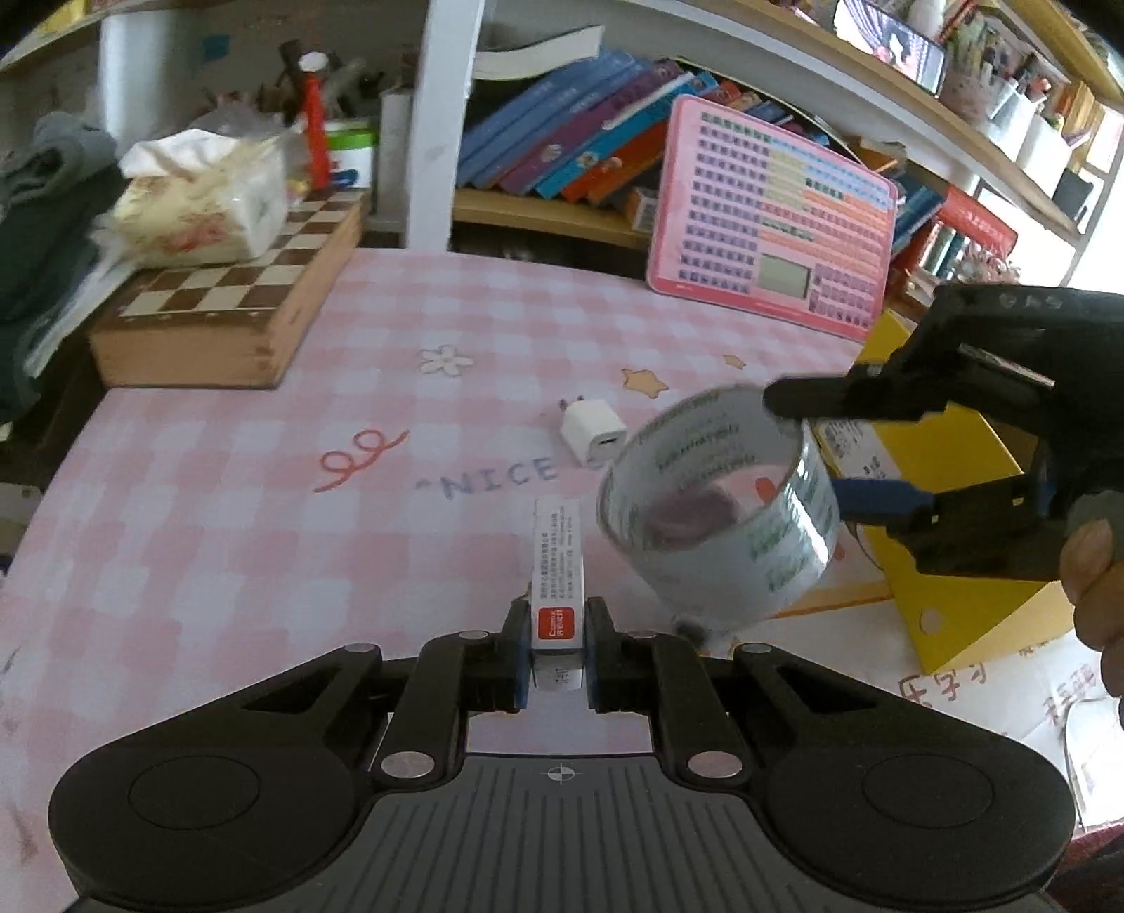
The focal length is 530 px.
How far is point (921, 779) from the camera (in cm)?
4.8
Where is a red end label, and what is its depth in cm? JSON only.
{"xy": [556, 624], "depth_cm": 13.0}
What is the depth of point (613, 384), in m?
0.37
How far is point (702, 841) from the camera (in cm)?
4.6
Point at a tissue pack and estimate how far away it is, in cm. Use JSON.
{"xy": [204, 204], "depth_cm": 24.9}
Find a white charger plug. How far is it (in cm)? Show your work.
Position in the image: (594, 430)
Edges: (568, 447), (614, 410)
Apparent size = sqrt((614 - 568)^2 + (447 - 410)^2) = 59 px
Physical size: about 3.4 cm
Distance = focal length * physical size / apparent size = 530 * 3.4 / 59 = 30.5 cm
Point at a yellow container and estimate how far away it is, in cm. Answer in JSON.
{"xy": [937, 621], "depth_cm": 24.5}
